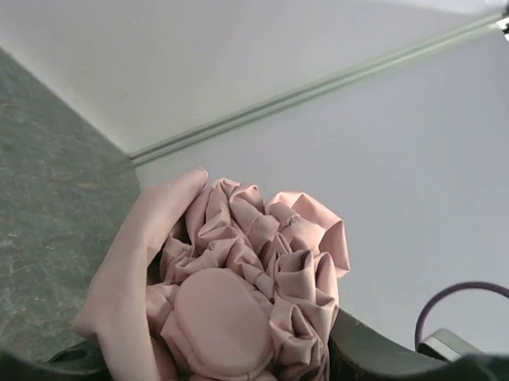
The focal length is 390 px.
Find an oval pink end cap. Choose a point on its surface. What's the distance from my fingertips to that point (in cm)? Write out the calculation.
Where the fingertips would meet: pixel (242, 285), depth ≈ 14.9 cm
Oval pink end cap: pixel (223, 322), depth ≈ 8.8 cm
Ahead = object depth - fingertip depth = 8.8 - 14.9 = -6.1 cm
Right of the fingertips ≈ -0.3 cm
Down from the fingertips ≈ 0.0 cm
Distance = √(ahead² + right² + down²) = √((-6.1)² + (-0.3)² + 0.0²) = 6.1 cm
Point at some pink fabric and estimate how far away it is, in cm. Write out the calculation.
Location: (214, 338)
Edges: (89, 292), (326, 347)
Apparent size = √((326 - 89)² + (347 - 292)²) = 243 px
Physical size ≈ 5.4 cm
Depth = focal length × physical size / apparent size = 390 × 5.4 / 243 = 8.7 cm
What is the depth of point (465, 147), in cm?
85.0
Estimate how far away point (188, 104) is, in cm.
84.2
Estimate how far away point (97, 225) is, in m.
0.625
